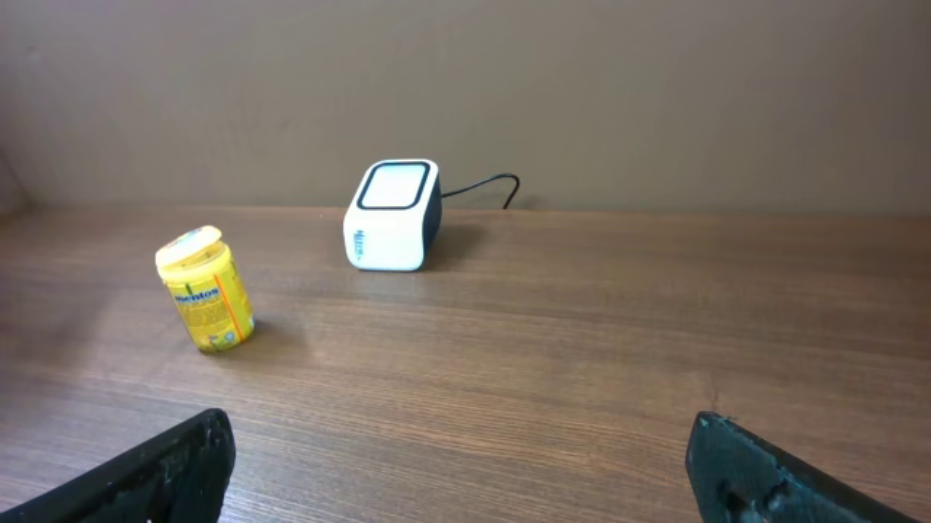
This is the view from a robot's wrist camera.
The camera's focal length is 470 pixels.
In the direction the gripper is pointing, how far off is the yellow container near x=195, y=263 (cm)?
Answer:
27.3 centimetres
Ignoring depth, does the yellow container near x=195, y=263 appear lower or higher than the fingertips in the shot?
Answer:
higher
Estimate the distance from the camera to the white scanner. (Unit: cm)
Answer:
50.6 centimetres
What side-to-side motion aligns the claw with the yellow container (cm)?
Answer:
21.8 centimetres left
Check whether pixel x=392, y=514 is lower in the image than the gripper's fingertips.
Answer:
yes
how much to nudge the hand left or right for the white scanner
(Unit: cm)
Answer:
7.2 centimetres left
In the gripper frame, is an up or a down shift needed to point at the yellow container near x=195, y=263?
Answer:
down
